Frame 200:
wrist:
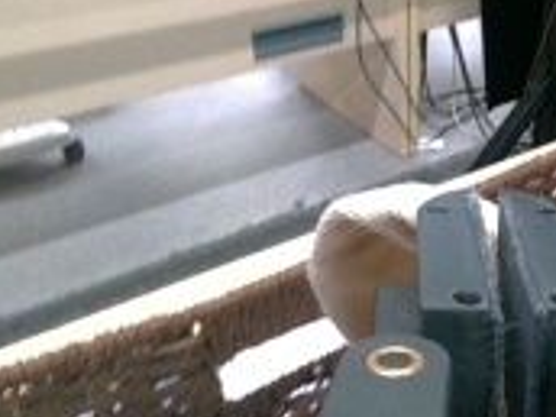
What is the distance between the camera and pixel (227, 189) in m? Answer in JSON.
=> {"result_m": 1.74}
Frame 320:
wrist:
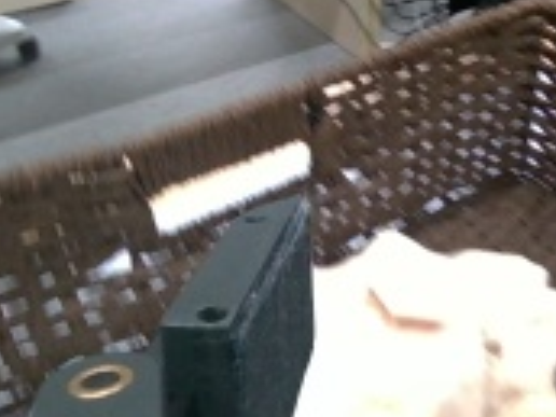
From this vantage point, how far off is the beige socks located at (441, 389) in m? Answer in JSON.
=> {"result_m": 0.27}
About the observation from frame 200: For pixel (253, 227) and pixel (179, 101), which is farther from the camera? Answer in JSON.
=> {"result": "pixel (179, 101)"}
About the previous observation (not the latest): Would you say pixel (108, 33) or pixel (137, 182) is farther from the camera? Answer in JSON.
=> {"result": "pixel (137, 182)"}
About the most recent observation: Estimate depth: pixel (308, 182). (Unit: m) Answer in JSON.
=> {"result_m": 0.34}
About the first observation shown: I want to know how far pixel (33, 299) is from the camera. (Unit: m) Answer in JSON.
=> {"result_m": 1.48}
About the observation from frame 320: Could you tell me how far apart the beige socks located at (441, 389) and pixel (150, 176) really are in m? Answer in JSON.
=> {"result_m": 0.14}
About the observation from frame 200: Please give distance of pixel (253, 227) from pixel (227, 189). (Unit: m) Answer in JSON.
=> {"result_m": 0.19}
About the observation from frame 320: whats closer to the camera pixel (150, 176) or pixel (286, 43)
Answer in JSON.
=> {"result": "pixel (150, 176)"}
